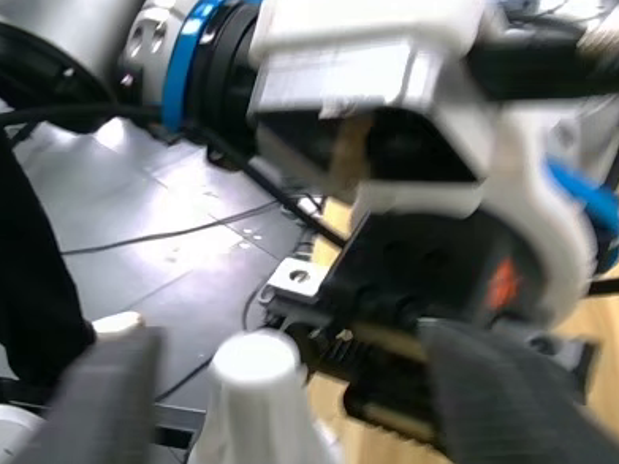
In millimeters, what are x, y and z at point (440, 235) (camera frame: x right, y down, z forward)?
(31, 1, 151)

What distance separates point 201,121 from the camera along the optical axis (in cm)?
21.6

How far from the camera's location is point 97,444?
0.064 metres

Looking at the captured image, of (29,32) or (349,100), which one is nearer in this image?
(349,100)

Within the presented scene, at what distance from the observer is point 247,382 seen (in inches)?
3.36

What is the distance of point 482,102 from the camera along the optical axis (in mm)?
121

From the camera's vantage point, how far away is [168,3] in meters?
0.225

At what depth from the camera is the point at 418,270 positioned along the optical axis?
149mm

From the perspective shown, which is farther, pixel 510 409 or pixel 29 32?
pixel 29 32

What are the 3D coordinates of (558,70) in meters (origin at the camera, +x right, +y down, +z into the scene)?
(0.042, -0.028, 0.113)

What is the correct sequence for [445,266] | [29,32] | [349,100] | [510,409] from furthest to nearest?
1. [29,32]
2. [445,266]
3. [349,100]
4. [510,409]

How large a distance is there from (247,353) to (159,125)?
0.500 ft

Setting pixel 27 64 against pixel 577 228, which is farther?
pixel 27 64

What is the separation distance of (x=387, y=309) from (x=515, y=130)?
4.8 cm

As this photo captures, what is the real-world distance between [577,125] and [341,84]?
0.324ft

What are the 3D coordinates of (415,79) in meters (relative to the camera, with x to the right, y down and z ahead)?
(0.017, -0.025, 0.107)

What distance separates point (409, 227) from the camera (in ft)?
0.506

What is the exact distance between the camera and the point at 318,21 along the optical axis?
118 mm

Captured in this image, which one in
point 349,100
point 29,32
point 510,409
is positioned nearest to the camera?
point 510,409

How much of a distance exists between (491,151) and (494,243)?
0.087ft

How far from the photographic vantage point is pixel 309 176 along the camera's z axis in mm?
148

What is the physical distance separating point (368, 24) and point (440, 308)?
64mm

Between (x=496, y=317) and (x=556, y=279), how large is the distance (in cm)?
2.0
